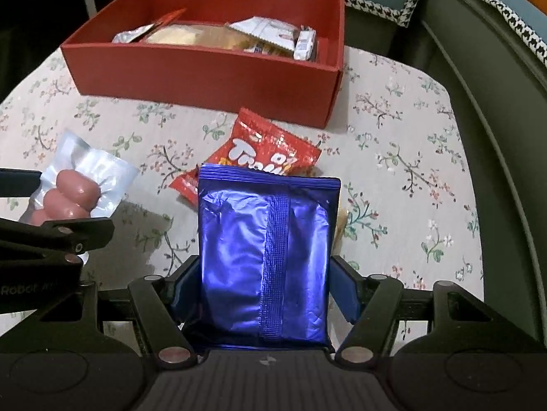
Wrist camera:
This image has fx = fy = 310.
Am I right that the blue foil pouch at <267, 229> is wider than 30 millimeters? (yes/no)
Yes.
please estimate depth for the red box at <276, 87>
Around 254 millimeters.
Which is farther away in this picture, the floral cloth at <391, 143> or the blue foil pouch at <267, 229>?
The floral cloth.
